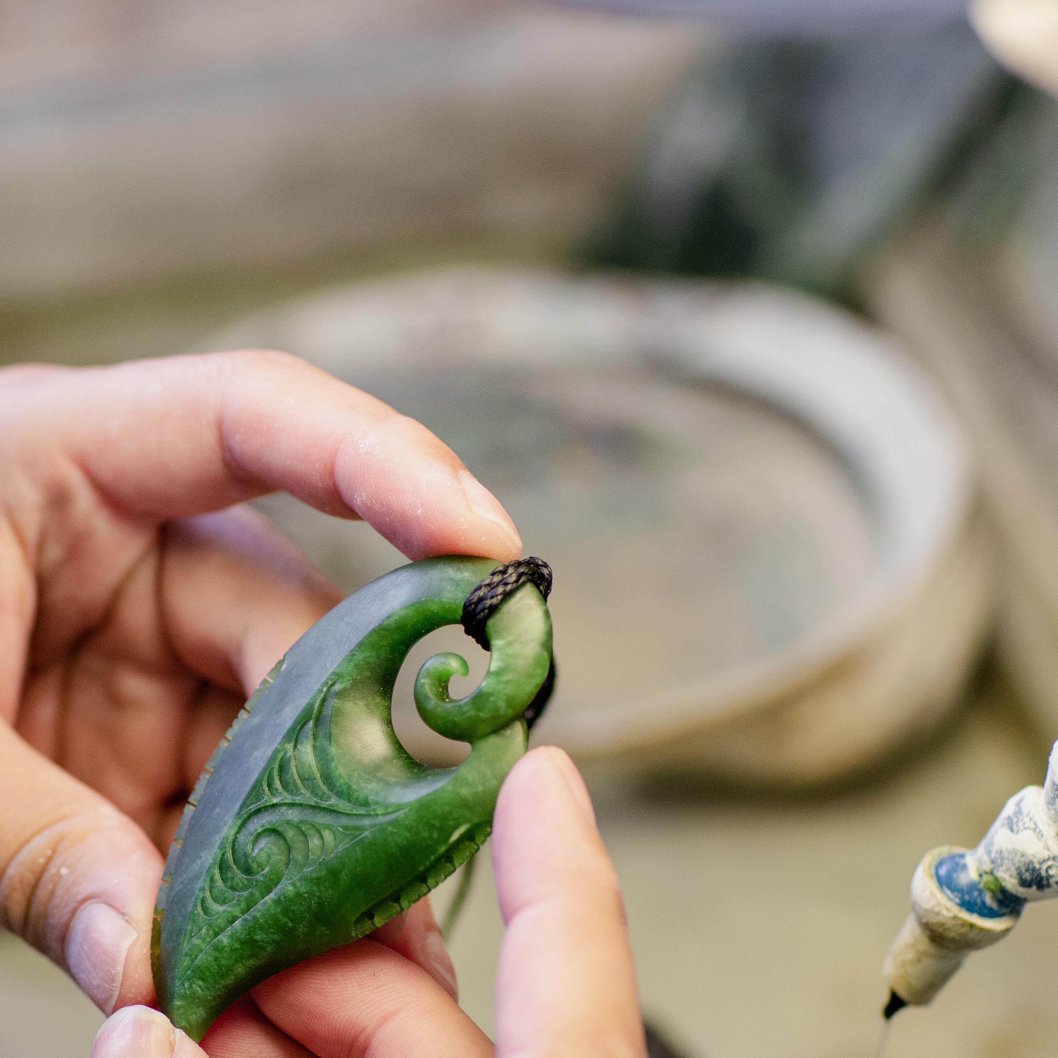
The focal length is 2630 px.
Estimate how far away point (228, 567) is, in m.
0.382
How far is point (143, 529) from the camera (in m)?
0.384
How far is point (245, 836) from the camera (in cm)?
32.9
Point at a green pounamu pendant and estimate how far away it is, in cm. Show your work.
Location: (347, 783)
Opposite edges: (165, 1007), (534, 559)
Size in pixels = sqrt((534 - 165)**2 + (1007 - 559)**2) = 580 px
True size ~ 7.2 cm
Depth = focal length * true size / size in pixels = 2630 * 7.2 / 580 = 32.6 cm
